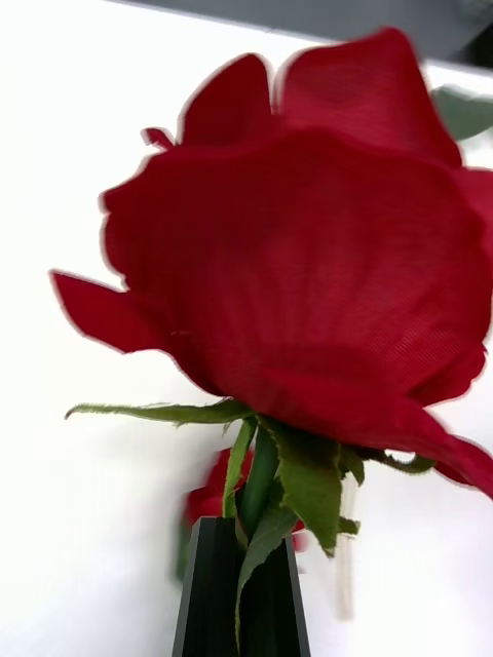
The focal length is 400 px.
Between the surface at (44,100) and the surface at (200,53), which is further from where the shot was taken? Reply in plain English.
Probably the surface at (200,53).
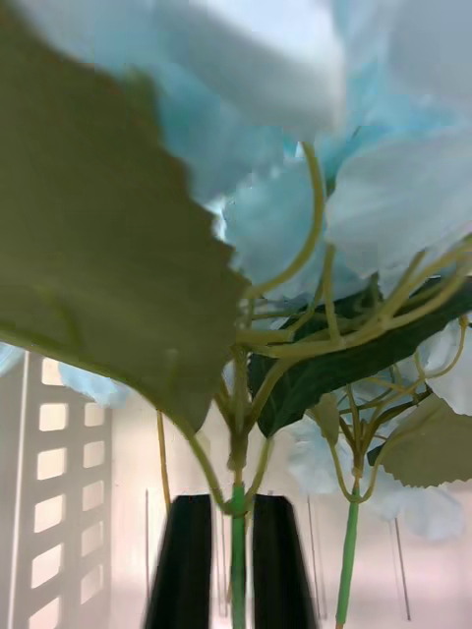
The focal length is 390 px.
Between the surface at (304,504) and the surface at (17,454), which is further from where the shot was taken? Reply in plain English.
Probably the surface at (304,504).
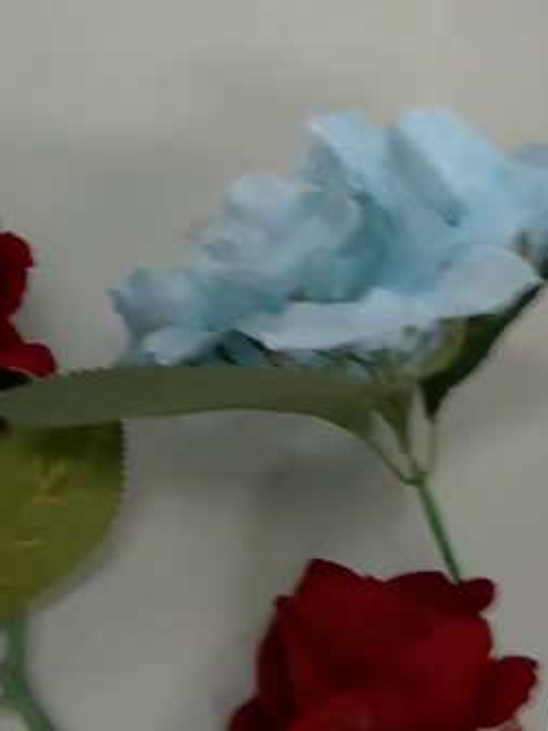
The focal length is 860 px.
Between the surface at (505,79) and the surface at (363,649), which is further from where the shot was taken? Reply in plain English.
Probably the surface at (505,79).
